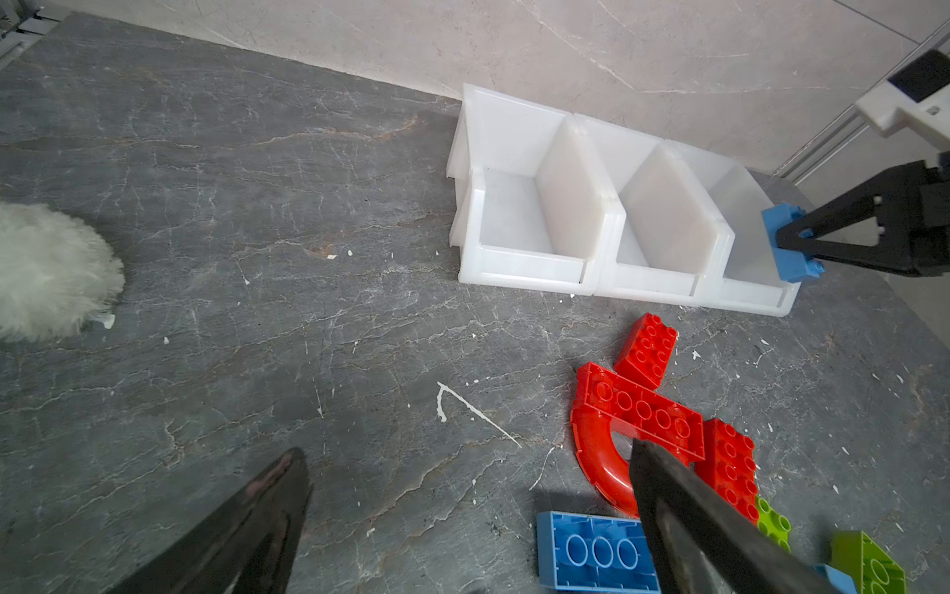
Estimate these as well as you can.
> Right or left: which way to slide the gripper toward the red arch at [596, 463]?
Right, judging by the image.
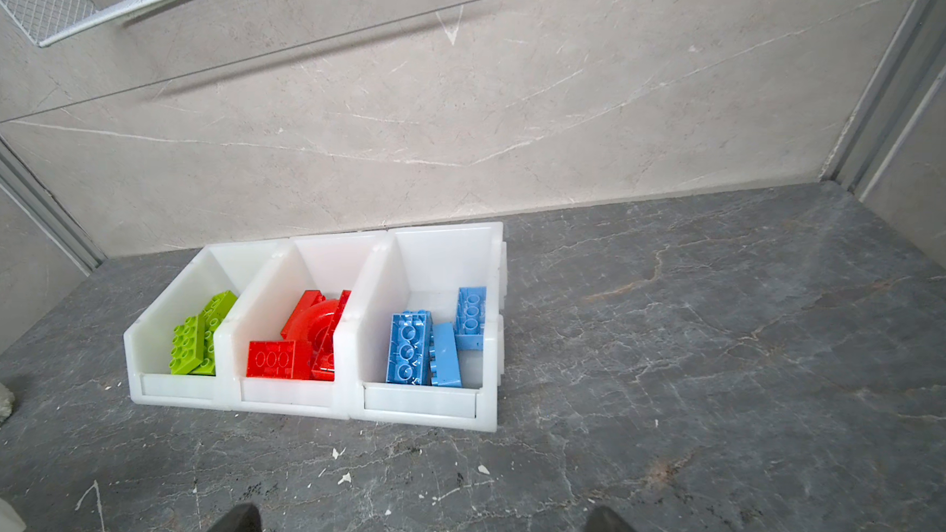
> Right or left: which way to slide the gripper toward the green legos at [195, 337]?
Left, judging by the image.
